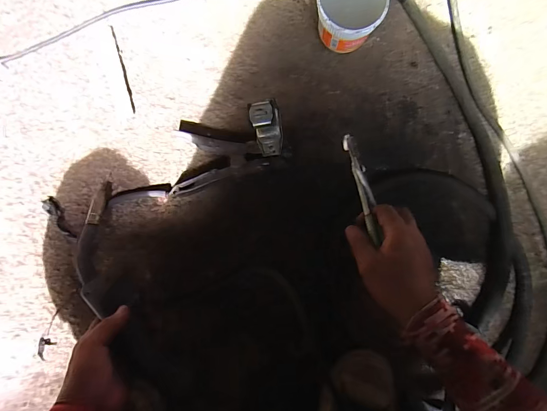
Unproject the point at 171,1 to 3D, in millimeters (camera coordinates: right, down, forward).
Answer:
(-157, -318, 513)

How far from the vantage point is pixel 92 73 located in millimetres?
509

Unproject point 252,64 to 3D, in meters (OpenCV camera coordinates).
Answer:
(-0.032, -0.219, 0.508)

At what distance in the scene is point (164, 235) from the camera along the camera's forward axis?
49.4 centimetres

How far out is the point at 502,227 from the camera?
0.466m

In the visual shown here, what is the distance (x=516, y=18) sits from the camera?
0.506m

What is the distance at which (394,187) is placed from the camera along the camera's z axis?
502mm

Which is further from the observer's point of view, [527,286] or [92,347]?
[527,286]

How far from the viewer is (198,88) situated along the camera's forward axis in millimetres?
508

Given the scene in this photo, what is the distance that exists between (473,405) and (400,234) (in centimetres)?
16.2

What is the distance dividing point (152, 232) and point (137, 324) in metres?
0.135

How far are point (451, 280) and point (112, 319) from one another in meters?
0.469

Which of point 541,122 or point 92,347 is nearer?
point 92,347

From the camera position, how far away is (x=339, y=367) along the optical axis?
456mm

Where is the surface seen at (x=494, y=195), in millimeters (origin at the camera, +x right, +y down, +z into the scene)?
(330, -16, 472)

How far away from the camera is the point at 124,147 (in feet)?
1.657

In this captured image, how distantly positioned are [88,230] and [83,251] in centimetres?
3.0

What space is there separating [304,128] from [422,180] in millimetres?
199

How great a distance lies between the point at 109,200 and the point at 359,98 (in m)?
0.410

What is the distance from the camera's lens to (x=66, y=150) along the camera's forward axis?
507 millimetres

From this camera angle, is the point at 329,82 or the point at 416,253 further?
the point at 329,82
